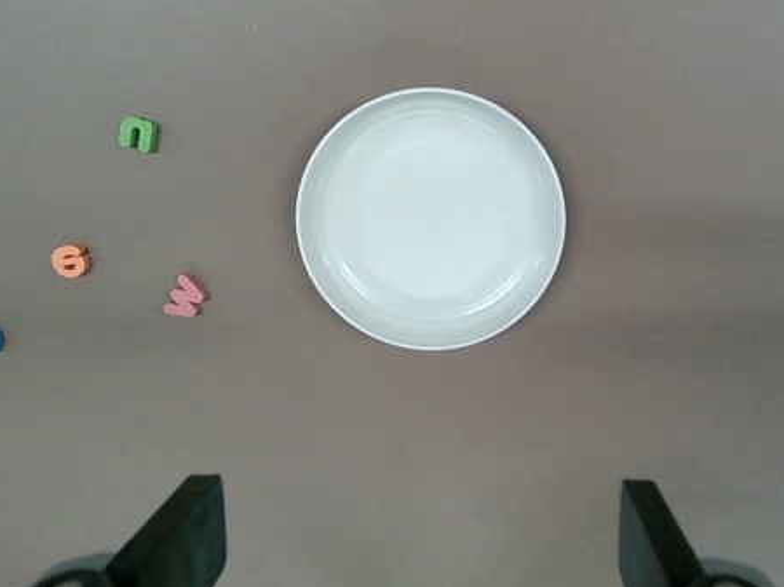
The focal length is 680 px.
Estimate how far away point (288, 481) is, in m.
0.586
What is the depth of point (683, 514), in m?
0.591
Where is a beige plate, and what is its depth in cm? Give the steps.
Pixel: (429, 216)
Endpoints: (295, 218), (565, 218)
Size in pixels = 565 − 295 = 270 px
True size ≈ 19.9 cm
Distance from the camera = focal length × true size / size in pixels = 680 × 19.9 / 270 = 50.1 cm
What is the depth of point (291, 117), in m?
0.500
